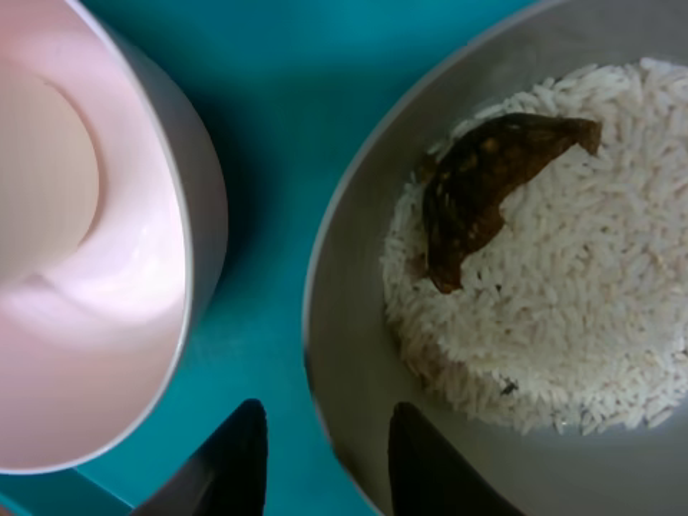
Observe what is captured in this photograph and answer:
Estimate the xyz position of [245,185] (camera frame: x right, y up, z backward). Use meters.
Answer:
(-0.028, 0.021, -0.133)

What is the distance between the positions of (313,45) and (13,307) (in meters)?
0.124

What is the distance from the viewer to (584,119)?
99 millimetres

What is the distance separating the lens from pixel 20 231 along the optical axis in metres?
0.103

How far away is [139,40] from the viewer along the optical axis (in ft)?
0.416

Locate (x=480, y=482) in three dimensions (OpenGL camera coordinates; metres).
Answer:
(0.018, -0.030, -0.063)

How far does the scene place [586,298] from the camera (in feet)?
0.363

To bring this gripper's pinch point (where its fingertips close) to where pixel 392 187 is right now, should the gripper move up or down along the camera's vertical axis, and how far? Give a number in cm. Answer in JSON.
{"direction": "up", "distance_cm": 5.0}

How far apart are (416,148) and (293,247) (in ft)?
0.171

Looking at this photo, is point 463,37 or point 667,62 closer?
point 667,62

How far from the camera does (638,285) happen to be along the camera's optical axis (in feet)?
0.356

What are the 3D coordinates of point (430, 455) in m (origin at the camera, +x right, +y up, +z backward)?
(0.013, -0.030, -0.071)

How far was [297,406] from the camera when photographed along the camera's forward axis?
0.489 ft

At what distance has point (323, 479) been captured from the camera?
0.505ft

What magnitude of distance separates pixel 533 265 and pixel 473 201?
2.3cm

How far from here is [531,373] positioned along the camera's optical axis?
0.389ft

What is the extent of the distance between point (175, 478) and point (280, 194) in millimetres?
85

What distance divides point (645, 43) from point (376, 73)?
5.8cm

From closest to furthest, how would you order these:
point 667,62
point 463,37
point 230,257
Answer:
point 667,62 < point 463,37 < point 230,257

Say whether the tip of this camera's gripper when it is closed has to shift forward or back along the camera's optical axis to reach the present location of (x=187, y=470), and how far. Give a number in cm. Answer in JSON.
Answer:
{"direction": "back", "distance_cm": 3.0}

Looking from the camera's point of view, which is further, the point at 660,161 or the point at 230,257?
the point at 230,257

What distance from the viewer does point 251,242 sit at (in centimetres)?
13.7

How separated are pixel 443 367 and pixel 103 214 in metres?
0.106

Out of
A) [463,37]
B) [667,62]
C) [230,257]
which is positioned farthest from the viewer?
[230,257]

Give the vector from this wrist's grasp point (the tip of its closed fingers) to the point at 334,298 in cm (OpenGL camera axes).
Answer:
(0.2, 2.6, 0.0)

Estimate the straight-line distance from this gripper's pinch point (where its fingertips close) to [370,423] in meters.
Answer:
0.011

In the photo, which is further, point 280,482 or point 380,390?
point 280,482
